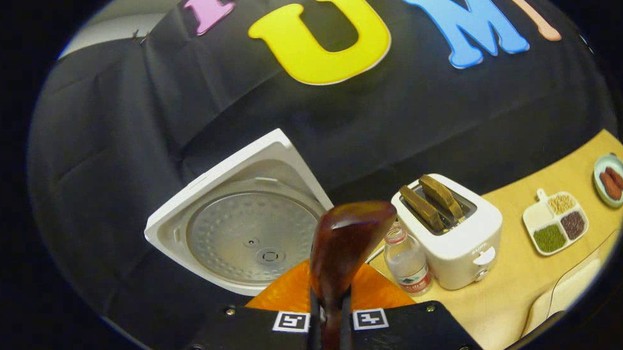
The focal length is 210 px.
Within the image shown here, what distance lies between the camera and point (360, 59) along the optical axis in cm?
38.6

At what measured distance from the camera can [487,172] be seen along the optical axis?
410 mm

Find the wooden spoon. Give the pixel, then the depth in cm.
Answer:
(344, 243), 7.0 cm

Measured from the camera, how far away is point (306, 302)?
80 millimetres

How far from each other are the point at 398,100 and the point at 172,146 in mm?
642

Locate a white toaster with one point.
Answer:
[454, 236]

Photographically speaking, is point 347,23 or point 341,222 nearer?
point 341,222

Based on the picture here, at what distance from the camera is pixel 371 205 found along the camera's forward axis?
0.07 metres

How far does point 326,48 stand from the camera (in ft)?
1.28

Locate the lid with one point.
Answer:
[244,225]

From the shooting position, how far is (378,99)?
0.43 metres

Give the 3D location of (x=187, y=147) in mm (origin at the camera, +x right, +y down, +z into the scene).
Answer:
(-366, -89, 514)

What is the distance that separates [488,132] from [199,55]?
2.805 feet

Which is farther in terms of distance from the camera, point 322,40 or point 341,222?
point 322,40

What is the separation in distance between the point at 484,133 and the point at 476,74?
18.0 cm

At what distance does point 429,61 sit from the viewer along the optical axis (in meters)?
0.35

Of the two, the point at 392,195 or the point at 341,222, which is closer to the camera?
the point at 341,222

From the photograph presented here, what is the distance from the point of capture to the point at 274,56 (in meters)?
0.43

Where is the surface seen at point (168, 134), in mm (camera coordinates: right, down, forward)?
(-445, -136, 503)

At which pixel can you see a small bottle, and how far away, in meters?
[405,260], 0.232 meters

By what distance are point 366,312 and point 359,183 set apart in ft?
1.58

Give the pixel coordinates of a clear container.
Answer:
[566,294]
